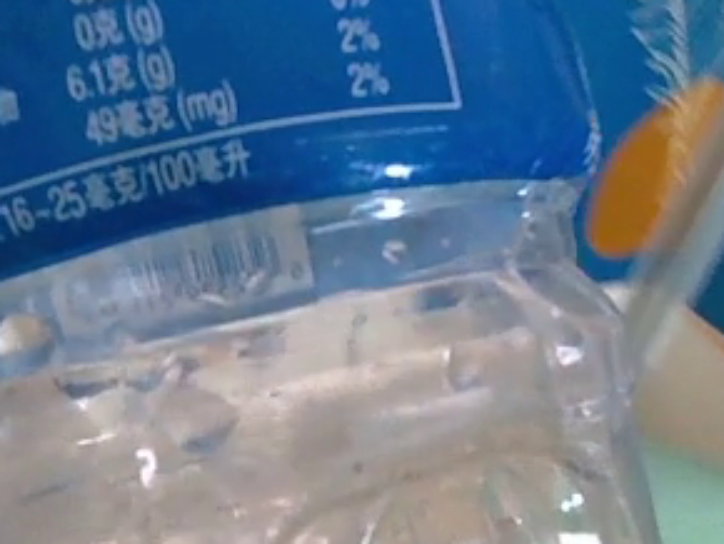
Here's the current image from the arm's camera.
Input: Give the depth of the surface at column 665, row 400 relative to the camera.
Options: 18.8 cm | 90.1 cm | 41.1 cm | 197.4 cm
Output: 90.1 cm
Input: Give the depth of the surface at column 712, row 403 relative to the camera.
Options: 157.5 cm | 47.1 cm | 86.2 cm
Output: 86.2 cm
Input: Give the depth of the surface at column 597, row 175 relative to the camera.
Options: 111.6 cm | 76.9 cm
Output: 76.9 cm
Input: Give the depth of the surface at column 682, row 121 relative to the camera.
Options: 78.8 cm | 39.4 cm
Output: 78.8 cm
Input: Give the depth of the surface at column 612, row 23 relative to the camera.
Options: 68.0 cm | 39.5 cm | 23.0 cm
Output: 68.0 cm
